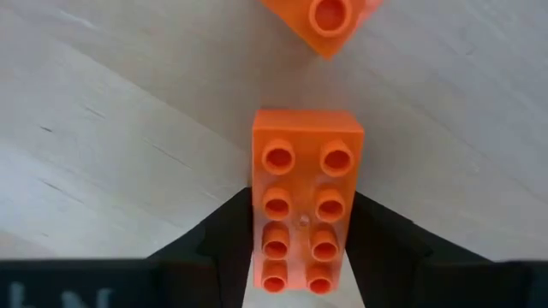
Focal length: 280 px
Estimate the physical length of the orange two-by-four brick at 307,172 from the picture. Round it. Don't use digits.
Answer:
Six centimetres
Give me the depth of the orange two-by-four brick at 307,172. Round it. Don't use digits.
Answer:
Eight centimetres
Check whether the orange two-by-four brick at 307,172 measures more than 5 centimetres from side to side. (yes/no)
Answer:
No
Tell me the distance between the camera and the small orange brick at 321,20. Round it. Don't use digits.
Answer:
Seven centimetres
